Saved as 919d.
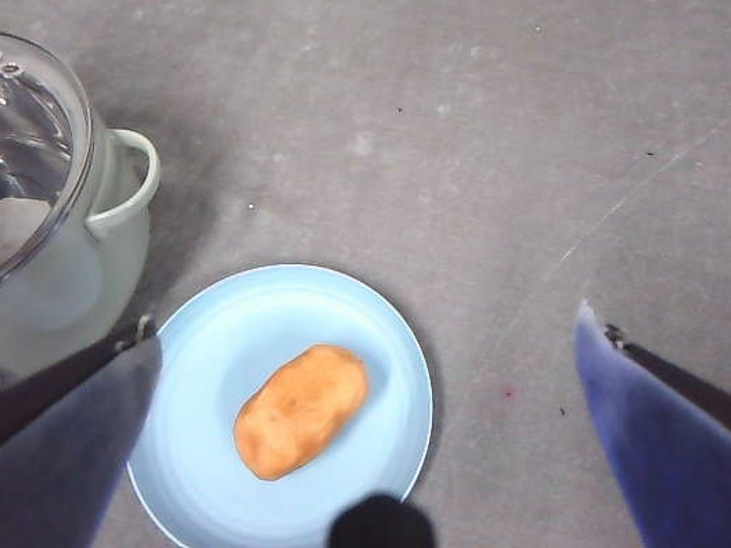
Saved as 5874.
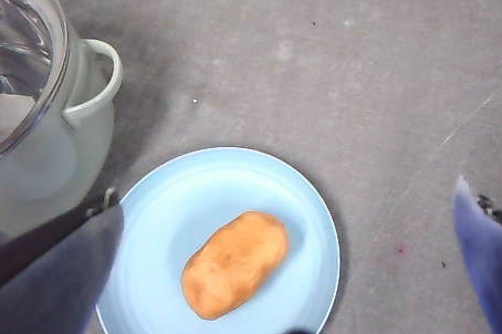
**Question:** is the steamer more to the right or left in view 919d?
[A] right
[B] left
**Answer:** [B]

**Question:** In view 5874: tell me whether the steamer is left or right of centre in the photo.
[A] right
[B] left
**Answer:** [B]

